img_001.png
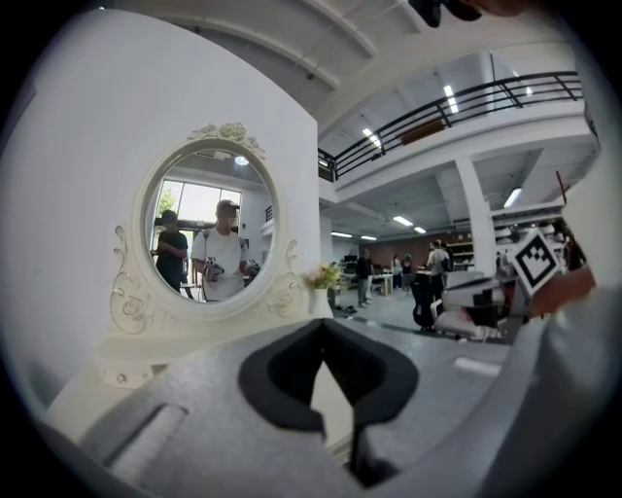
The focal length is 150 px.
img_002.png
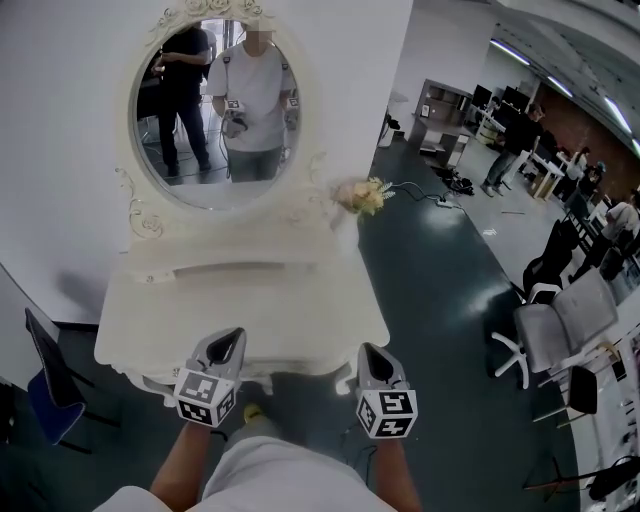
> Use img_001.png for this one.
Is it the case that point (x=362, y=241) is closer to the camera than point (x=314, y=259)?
No.
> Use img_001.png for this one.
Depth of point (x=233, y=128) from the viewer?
Looks like 0.490m.
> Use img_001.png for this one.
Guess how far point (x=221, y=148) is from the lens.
Point (x=221, y=148) sits about 0.480m away.
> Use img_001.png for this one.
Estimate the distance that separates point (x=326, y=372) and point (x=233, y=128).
Around 0.992m, point to point.
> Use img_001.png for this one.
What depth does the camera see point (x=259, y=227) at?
0.577m, roughly.
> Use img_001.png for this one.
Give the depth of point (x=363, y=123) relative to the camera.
Close to 3.951m.
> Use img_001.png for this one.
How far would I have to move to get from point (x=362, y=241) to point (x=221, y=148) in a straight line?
roughly 5.463m
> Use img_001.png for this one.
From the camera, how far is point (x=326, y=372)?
It's about 0.374m away.
